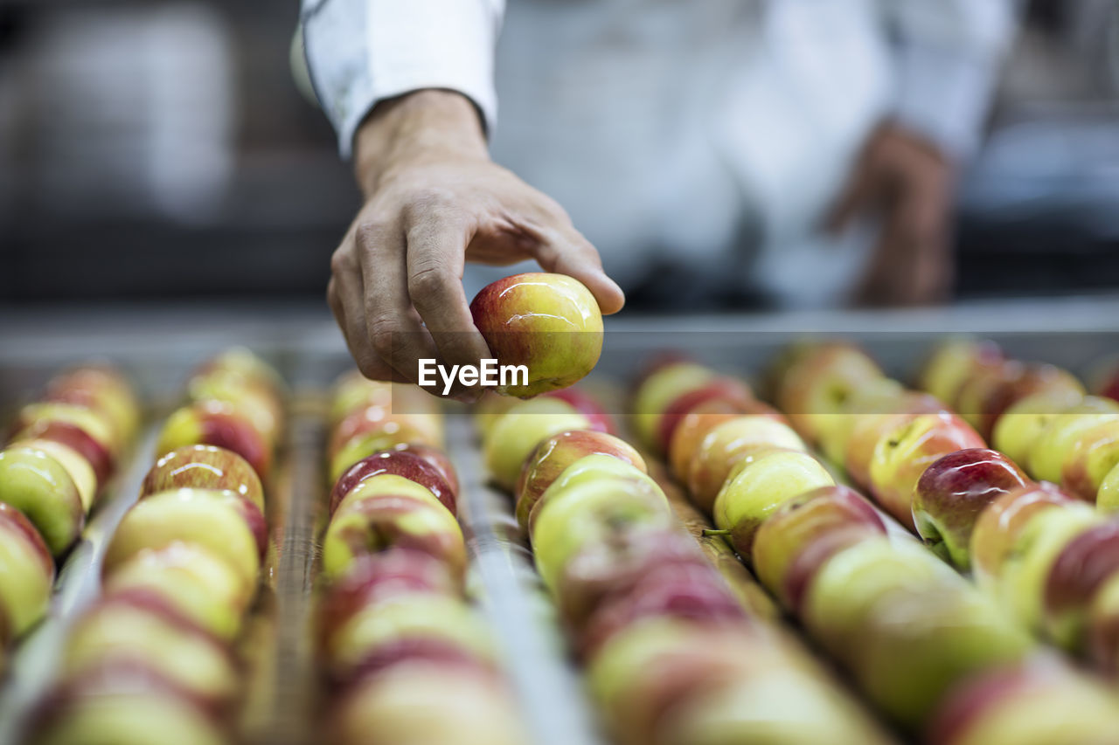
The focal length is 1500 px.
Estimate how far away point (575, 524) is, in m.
0.72
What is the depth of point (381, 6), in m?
1.01
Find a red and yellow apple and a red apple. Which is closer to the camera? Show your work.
Red and yellow apple: at (540, 329), depth ≈ 81.2 cm
Red apple: at (663, 602), depth ≈ 64.2 cm
Depths: 64.2 < 81.2
Closer: red apple
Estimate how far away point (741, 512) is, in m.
0.81
